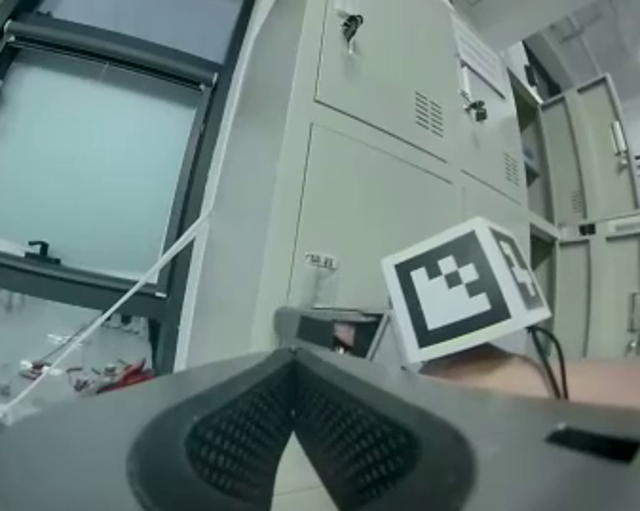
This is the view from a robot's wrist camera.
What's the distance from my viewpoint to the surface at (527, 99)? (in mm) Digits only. 756
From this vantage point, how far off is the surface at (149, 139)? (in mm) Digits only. 847
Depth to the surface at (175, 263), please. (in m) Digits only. 0.839
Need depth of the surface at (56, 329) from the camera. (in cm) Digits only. 84.1
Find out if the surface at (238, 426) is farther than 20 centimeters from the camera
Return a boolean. False
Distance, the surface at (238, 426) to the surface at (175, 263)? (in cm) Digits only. 87.1
